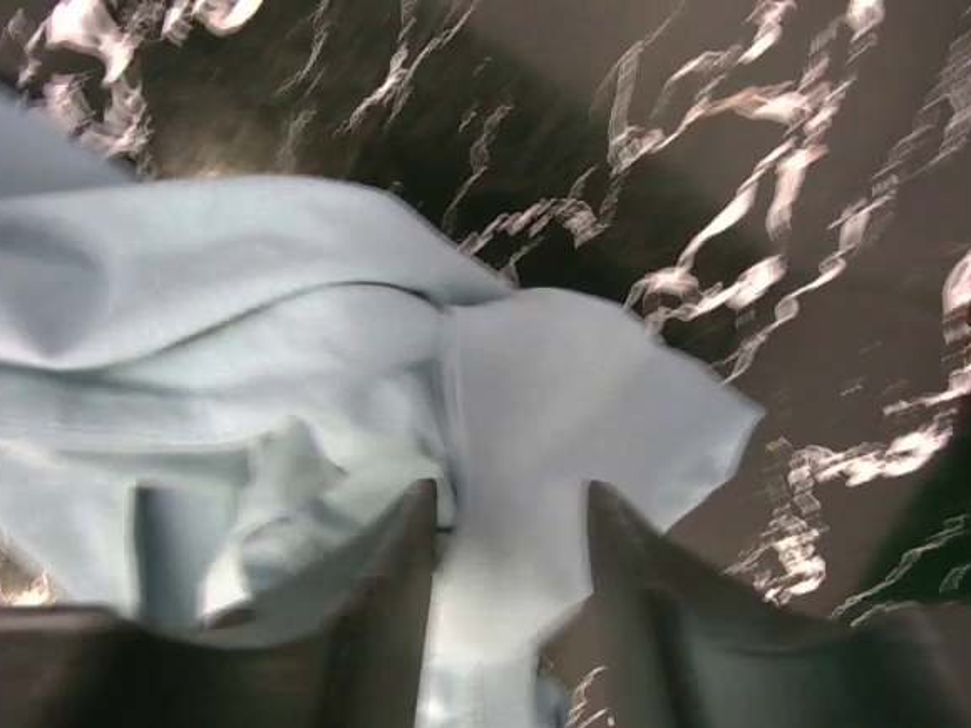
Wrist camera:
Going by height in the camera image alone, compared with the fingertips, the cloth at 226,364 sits higher.
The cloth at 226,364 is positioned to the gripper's left.
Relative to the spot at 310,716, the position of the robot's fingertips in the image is higher.
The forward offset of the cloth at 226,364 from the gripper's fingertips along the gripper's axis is 7 centimeters.
